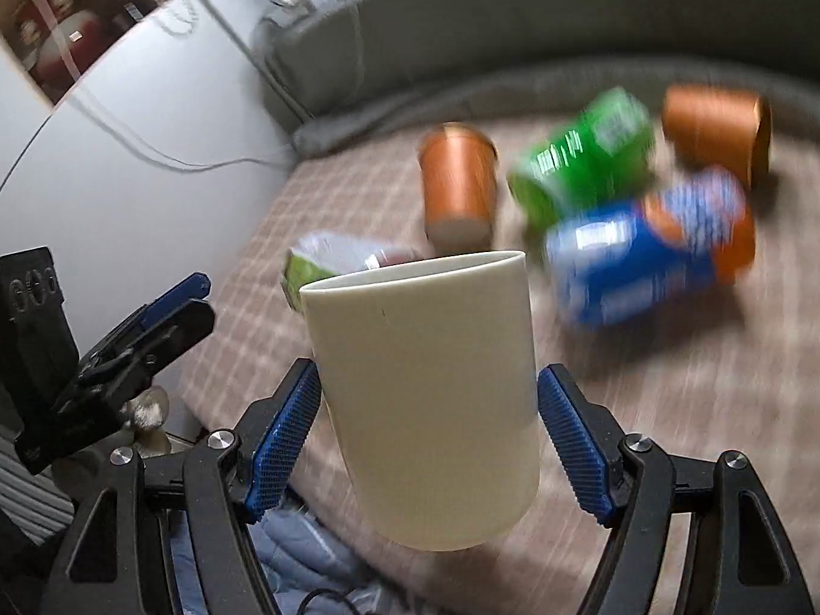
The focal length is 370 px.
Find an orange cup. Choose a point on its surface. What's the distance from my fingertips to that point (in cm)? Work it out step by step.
Where the fingertips would meet: pixel (428, 373), depth ~ 12.9 cm
Orange cup: pixel (460, 180), depth ~ 27.5 cm
Forward = object depth - fingertip depth = 27.5 - 12.9 = 14.6 cm
Right of the fingertips ~ 2.6 cm
Down from the fingertips ~ -10.5 cm
Straight-line distance = sqrt(forward**2 + right**2 + down**2) = sqrt(14.6**2 + 2.6**2 + (-10.5)**2) = 18.2 cm
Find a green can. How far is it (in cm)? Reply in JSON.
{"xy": [586, 156], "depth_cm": 22.5}
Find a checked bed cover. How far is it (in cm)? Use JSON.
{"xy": [724, 402], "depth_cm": 14.5}
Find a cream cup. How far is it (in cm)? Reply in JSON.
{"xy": [430, 402], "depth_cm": 8.9}
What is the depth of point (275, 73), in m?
0.506
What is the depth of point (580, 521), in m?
0.151
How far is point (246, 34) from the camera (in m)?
0.496
